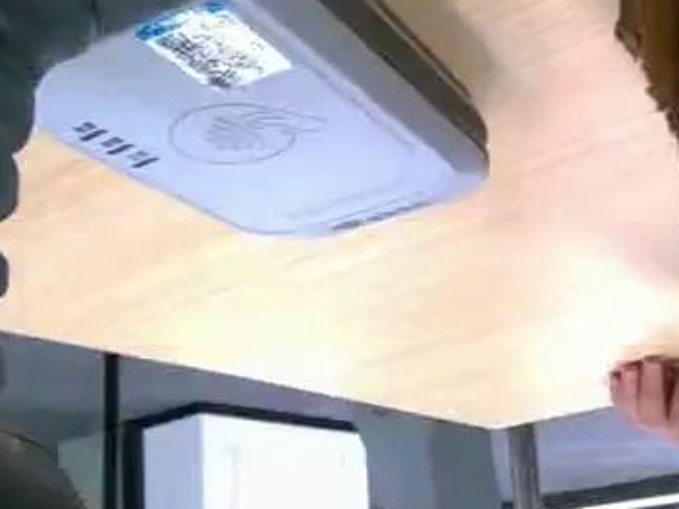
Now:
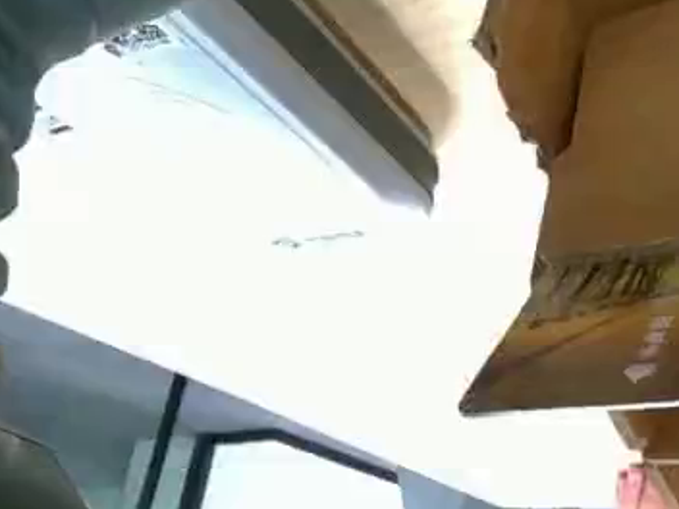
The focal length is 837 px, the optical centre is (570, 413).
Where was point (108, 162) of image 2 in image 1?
[188, 183]
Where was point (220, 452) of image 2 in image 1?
[157, 434]
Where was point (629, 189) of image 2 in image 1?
out of view
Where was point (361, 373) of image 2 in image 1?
[374, 329]
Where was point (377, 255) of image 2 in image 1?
[408, 217]
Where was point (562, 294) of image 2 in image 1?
out of view
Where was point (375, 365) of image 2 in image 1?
[389, 320]
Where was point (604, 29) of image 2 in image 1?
out of view
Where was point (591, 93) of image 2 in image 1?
out of view
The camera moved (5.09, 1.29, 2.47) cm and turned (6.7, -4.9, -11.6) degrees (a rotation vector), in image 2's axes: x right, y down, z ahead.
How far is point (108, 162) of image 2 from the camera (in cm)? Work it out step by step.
Same point in image 1: (188, 183)
Lens distortion: small
Without the rotation = (188, 183) rotated by (-6.7, 4.9, 11.6) degrees = (321, 230)
Disparity in x = 321 - 108 = 213 px
Pixels from centre = 321 - 570 = -249 px
Depth = (focal length * move right - pixels from centre * move ahead) / disparity = (837 * 5.09 - (-249) * 2.47) / 213 = (4260.33 - (-615.03)) / 213 = 4875.36 / 213 = 22.9 cm
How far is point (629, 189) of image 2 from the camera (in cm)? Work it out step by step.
Same point in image 1: out of view, so can't triangulate
Estimated depth ~ 13.5 cm
